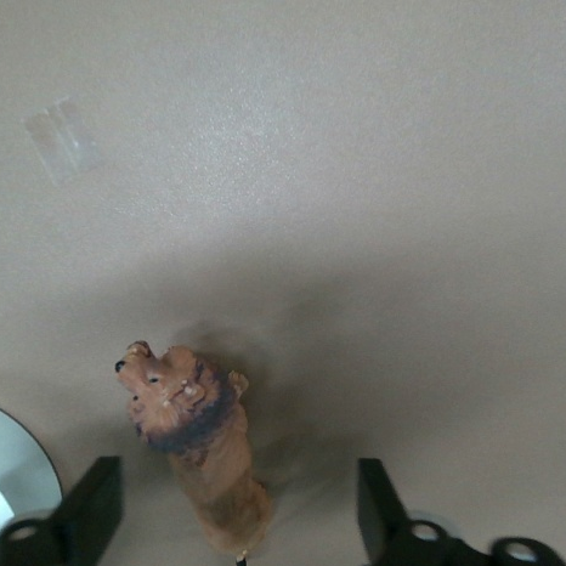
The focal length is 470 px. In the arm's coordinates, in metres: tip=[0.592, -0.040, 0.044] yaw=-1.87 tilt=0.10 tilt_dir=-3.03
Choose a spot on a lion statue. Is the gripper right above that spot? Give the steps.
Lion statue: at (197, 448)
Spot straight below the gripper: (240, 467)
Offset right in the picture ≈ -0.013 m
Offset up in the picture ≈ 0.016 m
Picture right, in the arm's axes = (cos(yaw), sin(yaw)) = (cos(-1.87), sin(-1.87)) = (-0.295, -0.956)
Picture up, in the arm's axes = (-sin(yaw), cos(yaw)) = (0.956, -0.295)
Move = offset right · picture right + offset up · picture up = -0.013 · (-0.295, -0.956) + 0.016 · (0.956, -0.295) = (0.019, 0.008) m
Target = tip + move = (0.592, -0.040) + (0.019, 0.008) = (0.611, -0.032) m
Length of the move = √(0.019² + 0.008²) = 0.021 m
Lined up (within 0.02 m)? 0.021 ≥ 0.02, so no
